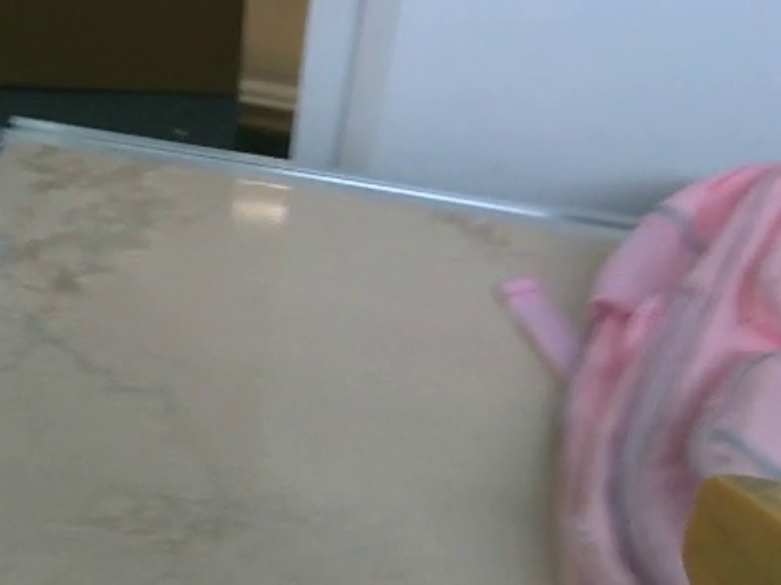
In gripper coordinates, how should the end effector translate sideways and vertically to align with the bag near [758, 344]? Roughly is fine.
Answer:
Right 8 inches, down 5 inches.
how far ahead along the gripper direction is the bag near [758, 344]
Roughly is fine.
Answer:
9 inches.
